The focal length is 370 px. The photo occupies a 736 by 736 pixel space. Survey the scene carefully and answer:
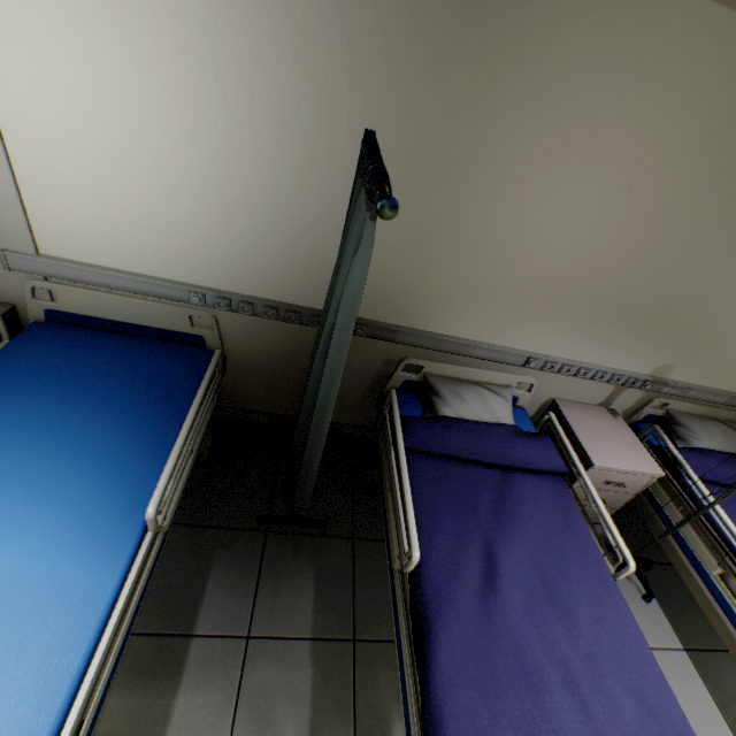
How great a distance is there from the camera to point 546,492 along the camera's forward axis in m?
1.95

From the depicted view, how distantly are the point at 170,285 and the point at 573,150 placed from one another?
6.67 feet

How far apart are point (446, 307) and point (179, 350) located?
154cm

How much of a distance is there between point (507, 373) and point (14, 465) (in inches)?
97.8

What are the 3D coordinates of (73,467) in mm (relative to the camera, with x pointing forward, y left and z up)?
(1503, 1205, -406)

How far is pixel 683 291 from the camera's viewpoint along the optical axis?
2.12 metres

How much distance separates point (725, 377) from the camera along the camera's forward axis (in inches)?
101

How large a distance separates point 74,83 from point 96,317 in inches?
42.7

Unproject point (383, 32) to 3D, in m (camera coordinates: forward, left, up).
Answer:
(1.36, -0.06, 1.24)

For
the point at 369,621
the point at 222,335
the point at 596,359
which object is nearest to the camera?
the point at 369,621

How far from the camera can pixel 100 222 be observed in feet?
5.74

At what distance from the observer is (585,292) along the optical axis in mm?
2098

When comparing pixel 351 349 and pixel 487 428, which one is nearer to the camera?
pixel 487 428

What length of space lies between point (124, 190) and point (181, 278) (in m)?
0.45

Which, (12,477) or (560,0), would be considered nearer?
(560,0)

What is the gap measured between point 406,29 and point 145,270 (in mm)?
1596

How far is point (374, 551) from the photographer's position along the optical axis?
2148mm

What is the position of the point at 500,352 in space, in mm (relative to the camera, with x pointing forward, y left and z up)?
(2291, -827, 97)

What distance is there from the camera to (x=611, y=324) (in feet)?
7.38

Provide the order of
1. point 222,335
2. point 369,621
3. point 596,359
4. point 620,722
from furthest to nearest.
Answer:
point 596,359 → point 222,335 → point 369,621 → point 620,722

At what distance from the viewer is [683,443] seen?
8.41ft

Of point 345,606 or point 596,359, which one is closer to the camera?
point 345,606

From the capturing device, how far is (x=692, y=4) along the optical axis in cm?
135
